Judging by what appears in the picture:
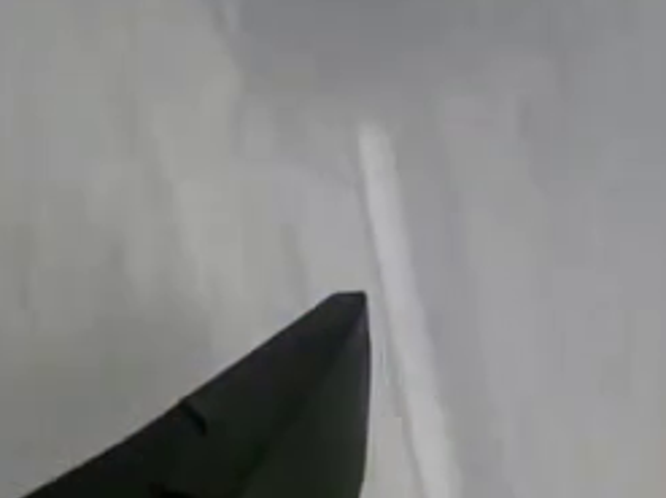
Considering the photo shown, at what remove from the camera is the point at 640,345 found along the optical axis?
26.2 centimetres

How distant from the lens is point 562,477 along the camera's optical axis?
251 mm

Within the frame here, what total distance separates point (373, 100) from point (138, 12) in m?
0.068

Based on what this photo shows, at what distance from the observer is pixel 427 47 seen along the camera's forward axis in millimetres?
260

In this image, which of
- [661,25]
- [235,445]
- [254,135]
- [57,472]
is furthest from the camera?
[661,25]

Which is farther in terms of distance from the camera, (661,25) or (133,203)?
(661,25)

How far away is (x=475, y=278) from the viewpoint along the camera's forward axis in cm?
25.4

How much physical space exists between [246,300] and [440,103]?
0.080m

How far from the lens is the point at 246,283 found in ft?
0.789

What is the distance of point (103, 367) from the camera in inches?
9.08

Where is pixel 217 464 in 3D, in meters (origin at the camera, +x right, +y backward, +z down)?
(-0.008, -0.068, 0.016)

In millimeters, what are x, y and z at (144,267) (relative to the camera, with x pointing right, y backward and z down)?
(-48, -236, 5)

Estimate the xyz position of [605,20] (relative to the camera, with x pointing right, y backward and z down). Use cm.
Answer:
(8.8, -27.5, -7.4)

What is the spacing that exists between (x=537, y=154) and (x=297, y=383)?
0.646 ft

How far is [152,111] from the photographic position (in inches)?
9.51

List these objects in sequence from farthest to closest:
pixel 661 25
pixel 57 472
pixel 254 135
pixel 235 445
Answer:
pixel 661 25, pixel 254 135, pixel 57 472, pixel 235 445

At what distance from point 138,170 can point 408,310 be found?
82 mm

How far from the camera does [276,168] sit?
0.808 ft

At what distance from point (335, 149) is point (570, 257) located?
0.077 m

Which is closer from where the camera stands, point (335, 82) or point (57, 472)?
point (57, 472)

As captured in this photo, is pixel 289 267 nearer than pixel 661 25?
Yes

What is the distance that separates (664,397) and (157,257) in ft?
0.502

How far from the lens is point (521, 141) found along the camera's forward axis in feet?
0.862
